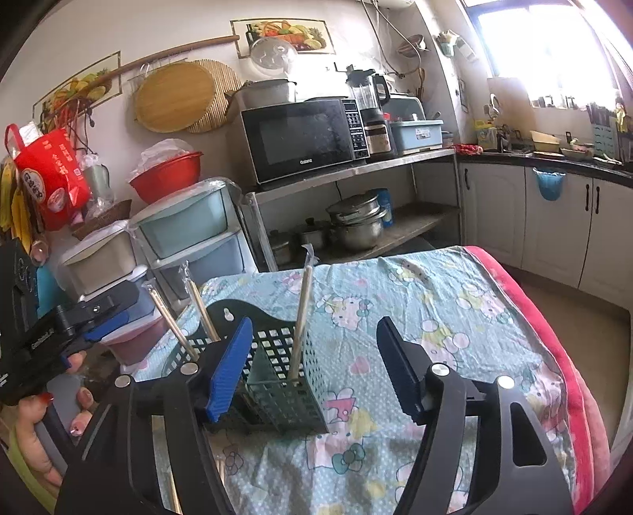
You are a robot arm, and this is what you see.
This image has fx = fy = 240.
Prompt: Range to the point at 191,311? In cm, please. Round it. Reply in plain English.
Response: The point at 191,311 has a depth from the camera of 57 centimetres.

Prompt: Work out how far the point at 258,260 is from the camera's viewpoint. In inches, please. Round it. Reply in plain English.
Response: In camera coordinates, the point at 258,260 has a depth of 35 inches.

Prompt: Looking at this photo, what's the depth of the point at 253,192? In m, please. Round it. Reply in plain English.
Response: In this image, the depth of the point at 253,192 is roughly 0.71 metres.

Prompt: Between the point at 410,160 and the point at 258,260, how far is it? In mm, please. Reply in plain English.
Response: The distance from the point at 258,260 to the point at 410,160 is 782 millimetres.

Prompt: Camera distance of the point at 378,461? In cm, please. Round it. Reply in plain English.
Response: From where the picture was taken, the point at 378,461 is about 18 centimetres away.

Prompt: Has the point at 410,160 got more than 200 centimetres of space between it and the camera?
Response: no

